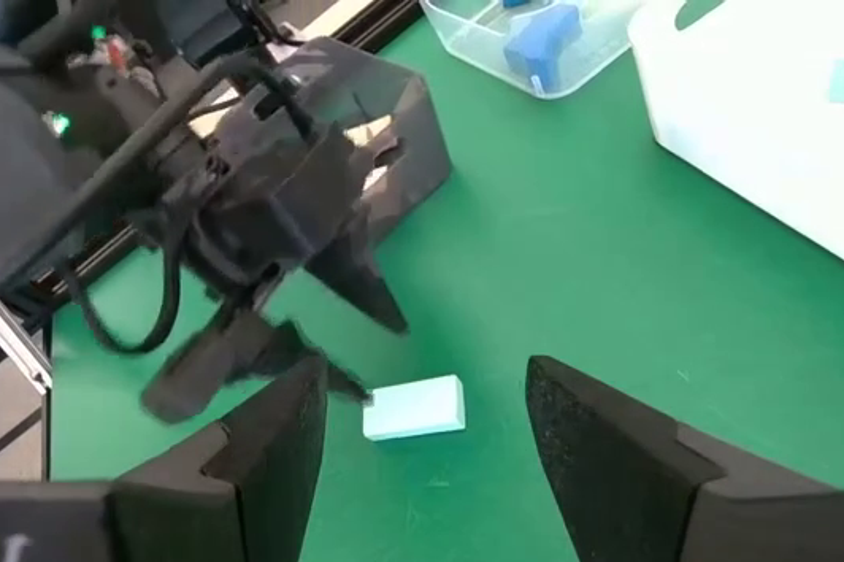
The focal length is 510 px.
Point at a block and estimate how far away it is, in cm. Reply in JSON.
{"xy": [414, 408], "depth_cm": 31.1}
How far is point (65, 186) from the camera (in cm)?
16.8
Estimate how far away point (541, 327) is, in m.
0.313
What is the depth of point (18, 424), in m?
0.536
